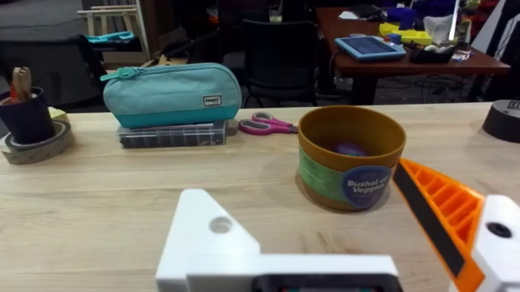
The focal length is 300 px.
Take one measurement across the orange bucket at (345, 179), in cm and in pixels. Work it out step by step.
Real size ≈ 15.5 cm
Edge pixels: (351, 106), (351, 210)
Size in pixels = 210 − 106 = 104 px
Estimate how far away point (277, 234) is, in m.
0.366
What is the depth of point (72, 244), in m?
0.354
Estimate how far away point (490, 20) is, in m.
2.509
